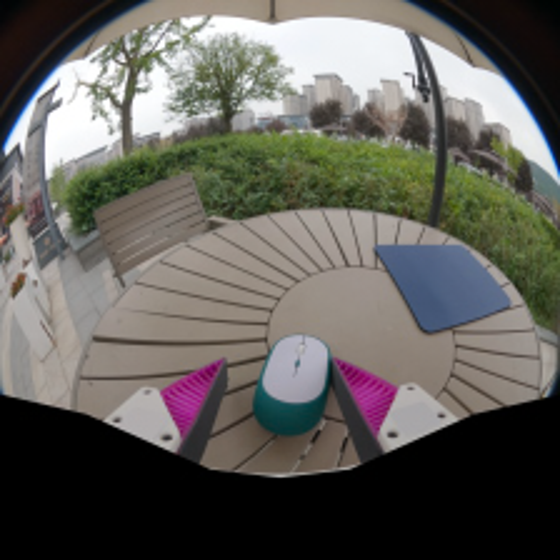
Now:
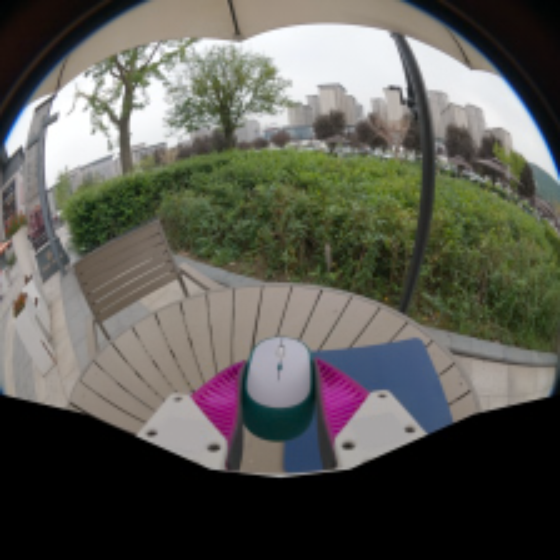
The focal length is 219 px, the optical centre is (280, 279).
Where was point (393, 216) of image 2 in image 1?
[403, 187]
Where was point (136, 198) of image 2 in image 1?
[140, 176]
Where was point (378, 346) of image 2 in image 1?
[437, 245]
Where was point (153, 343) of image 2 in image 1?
[223, 251]
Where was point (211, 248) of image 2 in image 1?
hidden
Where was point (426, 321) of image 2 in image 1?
hidden
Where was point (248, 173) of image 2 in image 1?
[256, 151]
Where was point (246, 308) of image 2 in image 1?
[316, 222]
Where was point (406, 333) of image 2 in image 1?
[451, 242]
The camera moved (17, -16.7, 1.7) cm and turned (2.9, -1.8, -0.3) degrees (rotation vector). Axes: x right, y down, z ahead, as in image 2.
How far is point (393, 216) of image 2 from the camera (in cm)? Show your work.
Same point in image 1: (403, 187)
Lens distortion: too large to triangulate
Estimated depth ≈ 123.9 cm
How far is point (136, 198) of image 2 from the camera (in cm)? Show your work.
Same point in image 1: (140, 176)
Lens distortion: too large to triangulate
Estimated depth ≈ 252.1 cm
